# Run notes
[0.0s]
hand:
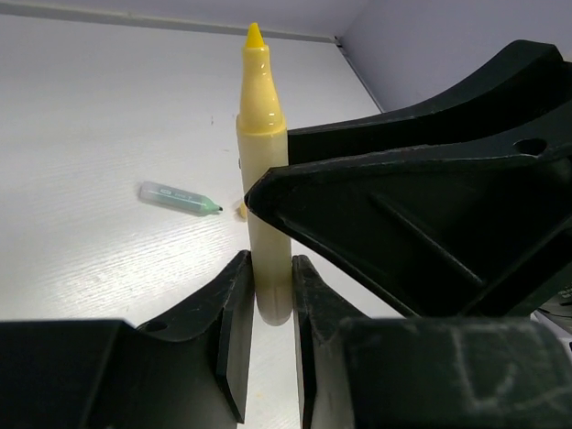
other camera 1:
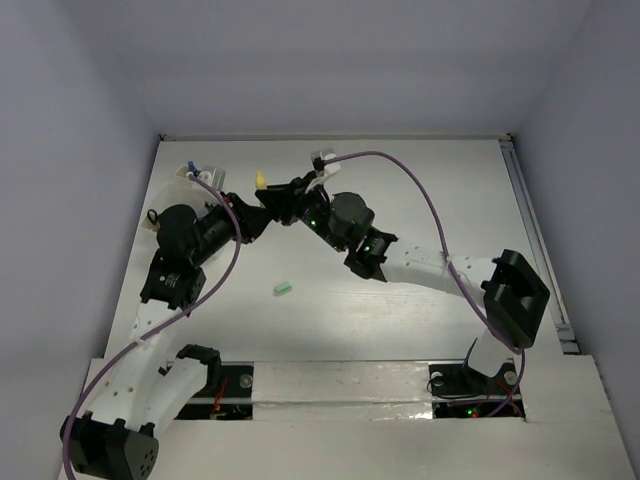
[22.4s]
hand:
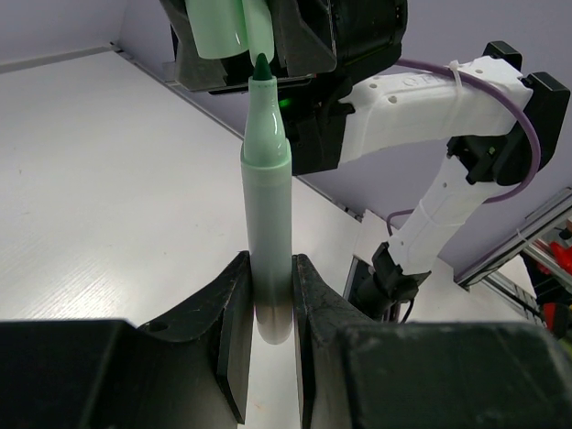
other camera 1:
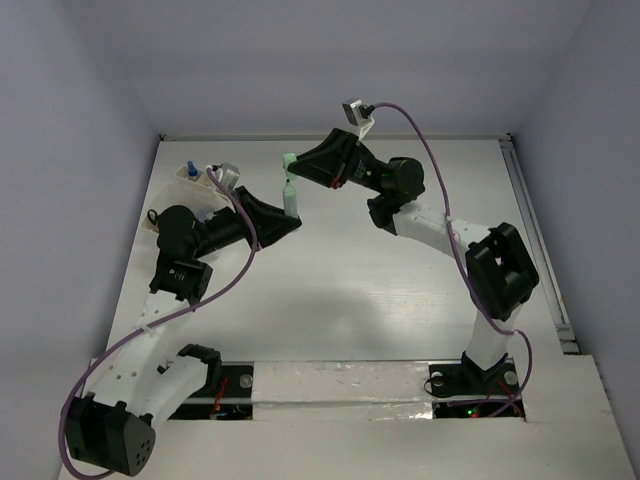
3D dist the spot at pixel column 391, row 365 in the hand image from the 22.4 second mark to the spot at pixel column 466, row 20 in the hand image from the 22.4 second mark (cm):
78.1
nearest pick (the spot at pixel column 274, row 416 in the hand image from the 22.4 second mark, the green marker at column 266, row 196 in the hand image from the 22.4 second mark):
green marker at column 266, row 196 in the hand image from the 22.4 second mark
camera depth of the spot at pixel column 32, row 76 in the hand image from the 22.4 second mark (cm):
63.6
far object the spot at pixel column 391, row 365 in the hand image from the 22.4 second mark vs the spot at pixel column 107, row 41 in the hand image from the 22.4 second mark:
spot at pixel column 107, row 41 in the hand image from the 22.4 second mark
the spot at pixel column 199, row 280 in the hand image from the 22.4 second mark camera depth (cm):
52.1
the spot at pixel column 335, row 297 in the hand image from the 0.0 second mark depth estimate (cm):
9.3
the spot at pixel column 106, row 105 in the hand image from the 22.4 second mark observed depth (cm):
68.2
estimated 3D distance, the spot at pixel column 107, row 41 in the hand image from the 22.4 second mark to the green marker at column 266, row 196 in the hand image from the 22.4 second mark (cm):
94.0
